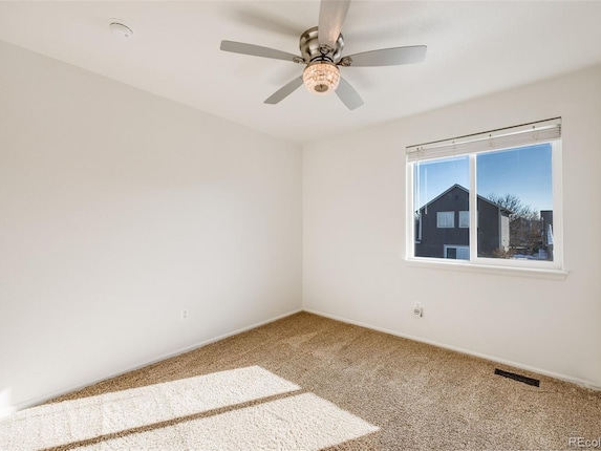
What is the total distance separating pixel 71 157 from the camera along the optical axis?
2074 mm

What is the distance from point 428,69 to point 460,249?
5.61 ft

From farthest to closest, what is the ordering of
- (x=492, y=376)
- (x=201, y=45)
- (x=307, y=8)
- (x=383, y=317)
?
(x=383, y=317)
(x=492, y=376)
(x=201, y=45)
(x=307, y=8)

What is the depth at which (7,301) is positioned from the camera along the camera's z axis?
1814mm

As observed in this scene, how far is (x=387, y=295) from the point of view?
3.19m

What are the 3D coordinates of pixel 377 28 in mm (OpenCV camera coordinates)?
(459, -1178, 1671)

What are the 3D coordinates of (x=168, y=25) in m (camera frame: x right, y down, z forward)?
(-0.79, -1.19, 1.67)

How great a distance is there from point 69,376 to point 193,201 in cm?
166

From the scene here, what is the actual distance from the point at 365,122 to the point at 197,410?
309 cm

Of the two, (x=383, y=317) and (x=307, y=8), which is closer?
(x=307, y=8)

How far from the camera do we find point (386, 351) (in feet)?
8.89

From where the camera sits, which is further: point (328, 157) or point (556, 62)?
point (328, 157)

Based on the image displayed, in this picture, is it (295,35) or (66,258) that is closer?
(295,35)

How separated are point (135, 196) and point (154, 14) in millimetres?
1388

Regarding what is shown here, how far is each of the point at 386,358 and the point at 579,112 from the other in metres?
2.53

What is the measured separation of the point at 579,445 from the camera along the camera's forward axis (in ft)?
5.10

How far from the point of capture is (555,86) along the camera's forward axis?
2221 millimetres

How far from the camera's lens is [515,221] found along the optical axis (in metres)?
2.51

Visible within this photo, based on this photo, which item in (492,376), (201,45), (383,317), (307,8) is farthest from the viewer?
(383,317)

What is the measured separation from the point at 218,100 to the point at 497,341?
336cm

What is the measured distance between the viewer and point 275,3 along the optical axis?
58.9 inches

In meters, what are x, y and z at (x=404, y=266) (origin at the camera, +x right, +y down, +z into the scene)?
(1.14, 0.46, 3.06)

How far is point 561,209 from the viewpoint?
223cm
